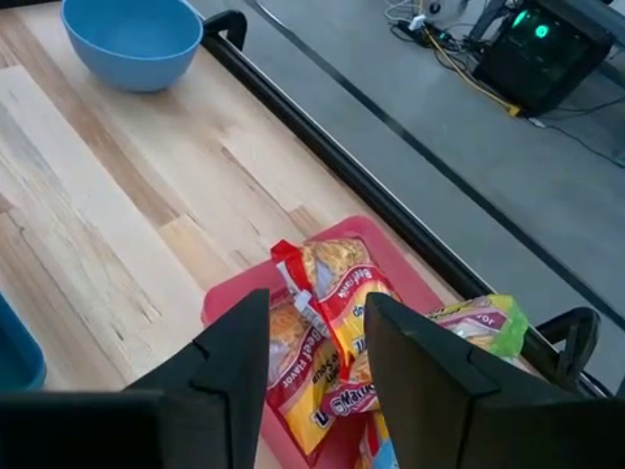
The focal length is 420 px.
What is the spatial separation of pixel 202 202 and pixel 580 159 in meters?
2.71

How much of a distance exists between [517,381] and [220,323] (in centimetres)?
5.1

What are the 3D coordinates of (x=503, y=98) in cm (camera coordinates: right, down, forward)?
(114.3, -82.0, 263.4)

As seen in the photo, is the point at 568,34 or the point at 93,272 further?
the point at 568,34

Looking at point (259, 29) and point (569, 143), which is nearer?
point (259, 29)

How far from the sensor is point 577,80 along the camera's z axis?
2.45m

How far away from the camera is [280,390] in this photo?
1.019 ft

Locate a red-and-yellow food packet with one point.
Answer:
(318, 325)

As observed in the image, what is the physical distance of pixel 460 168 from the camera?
213.8 centimetres

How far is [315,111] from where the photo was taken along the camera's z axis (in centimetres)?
203.9

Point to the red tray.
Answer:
(240,287)

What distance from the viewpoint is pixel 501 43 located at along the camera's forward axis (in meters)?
2.55

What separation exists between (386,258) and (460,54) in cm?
280.0

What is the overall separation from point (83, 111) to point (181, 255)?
211 mm

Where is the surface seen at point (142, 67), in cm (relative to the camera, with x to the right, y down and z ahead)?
(-17.9, -17.6, 43.2)

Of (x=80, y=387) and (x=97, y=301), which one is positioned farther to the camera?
(x=97, y=301)

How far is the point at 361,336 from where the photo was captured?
1.066ft

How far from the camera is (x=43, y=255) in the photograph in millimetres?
349

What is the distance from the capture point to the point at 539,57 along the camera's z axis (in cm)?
244.3
